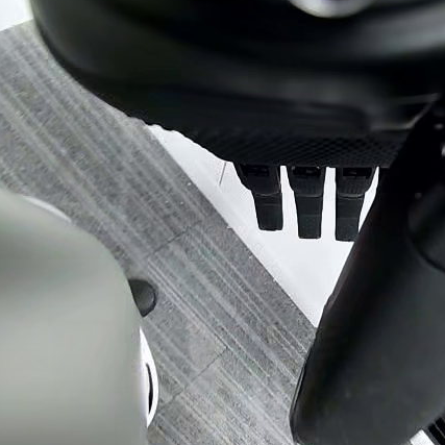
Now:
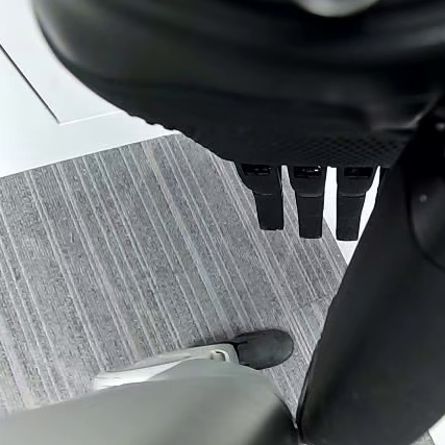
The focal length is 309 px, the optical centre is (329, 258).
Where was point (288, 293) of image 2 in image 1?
[132, 237]
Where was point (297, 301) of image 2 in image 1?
[147, 244]
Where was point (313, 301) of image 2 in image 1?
[167, 241]
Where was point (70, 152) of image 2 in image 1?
out of view
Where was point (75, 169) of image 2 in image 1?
out of view
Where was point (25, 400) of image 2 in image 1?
out of view
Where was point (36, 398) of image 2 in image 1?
out of view
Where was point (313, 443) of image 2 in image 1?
on the gripper
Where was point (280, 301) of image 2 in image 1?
[125, 249]
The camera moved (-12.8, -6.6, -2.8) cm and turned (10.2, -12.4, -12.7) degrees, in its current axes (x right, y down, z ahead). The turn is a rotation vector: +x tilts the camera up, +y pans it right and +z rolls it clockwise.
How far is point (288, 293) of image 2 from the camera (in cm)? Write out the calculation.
Same point in image 1: (132, 237)
Lens distortion: small
Corrected for the turn = (132, 237) rotated by (-10.2, 12.4, 12.7) degrees = (219, 260)
Shift in x = 219 - 288 = -69 px
Pixels from centre = 219 - 329 = -110 px
Depth = (focal length × move right - pixels from centre × move ahead) / shift = (309 × (-12.8) - (-110) × (-2.8)) / (-69) = (-3955.2 - 308) / (-69) = -4263.2 / (-69) = 61.8 cm
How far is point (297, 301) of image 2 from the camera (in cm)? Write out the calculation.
Same point in image 1: (147, 244)
Lens distortion: small
Corrected for the turn = (147, 244) rotated by (-10.2, 12.4, 12.7) degrees = (229, 269)
Shift in x = 229 - 297 = -68 px
Pixels from centre = 229 - 329 = -100 px
Depth = (focal length × move right - pixels from centre × move ahead) / shift = (309 × (-12.8) - (-100) × (-2.8)) / (-68) = (-3955.2 - 280) / (-68) = -4235.2 / (-68) = 62.3 cm
